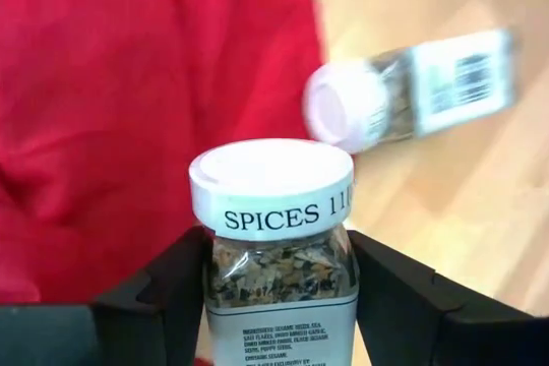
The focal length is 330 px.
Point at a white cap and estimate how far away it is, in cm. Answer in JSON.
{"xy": [271, 183], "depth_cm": 8.1}
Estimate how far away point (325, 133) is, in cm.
16.9
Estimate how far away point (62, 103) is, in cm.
11.0
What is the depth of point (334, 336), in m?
0.09
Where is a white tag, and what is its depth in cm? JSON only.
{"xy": [292, 333], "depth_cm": 8.7}
